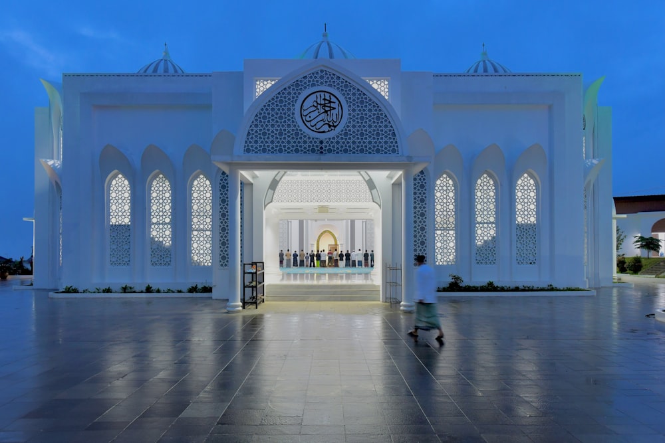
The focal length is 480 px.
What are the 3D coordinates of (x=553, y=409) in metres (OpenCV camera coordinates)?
(1.94, 1.65, 4.19)

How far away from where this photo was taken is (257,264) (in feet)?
39.4

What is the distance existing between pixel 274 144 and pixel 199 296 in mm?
5391

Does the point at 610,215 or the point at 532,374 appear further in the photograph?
the point at 610,215

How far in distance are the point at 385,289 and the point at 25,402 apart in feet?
28.8

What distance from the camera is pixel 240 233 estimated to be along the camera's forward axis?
11.5 meters

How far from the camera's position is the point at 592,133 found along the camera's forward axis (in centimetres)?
1591

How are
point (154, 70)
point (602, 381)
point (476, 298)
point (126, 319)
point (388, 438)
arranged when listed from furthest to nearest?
point (154, 70)
point (476, 298)
point (126, 319)
point (602, 381)
point (388, 438)

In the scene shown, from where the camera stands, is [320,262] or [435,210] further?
[320,262]

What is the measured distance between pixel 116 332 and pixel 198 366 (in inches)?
120

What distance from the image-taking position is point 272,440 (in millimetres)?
3525

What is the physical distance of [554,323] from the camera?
28.9 feet

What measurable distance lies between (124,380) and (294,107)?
6.74 meters

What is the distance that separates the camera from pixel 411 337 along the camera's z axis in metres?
7.48

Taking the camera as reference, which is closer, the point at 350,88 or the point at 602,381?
the point at 602,381

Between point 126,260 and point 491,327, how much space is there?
1022cm

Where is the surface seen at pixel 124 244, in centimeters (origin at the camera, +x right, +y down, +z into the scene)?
(-598, 65, 1370)

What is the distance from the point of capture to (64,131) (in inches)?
538

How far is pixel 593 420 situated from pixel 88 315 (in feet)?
30.7

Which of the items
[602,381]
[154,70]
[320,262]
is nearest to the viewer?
[602,381]

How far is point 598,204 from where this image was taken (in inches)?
617

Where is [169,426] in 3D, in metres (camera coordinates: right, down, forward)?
(-1.30, 1.64, 3.81)

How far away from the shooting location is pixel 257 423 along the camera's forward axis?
3.87m
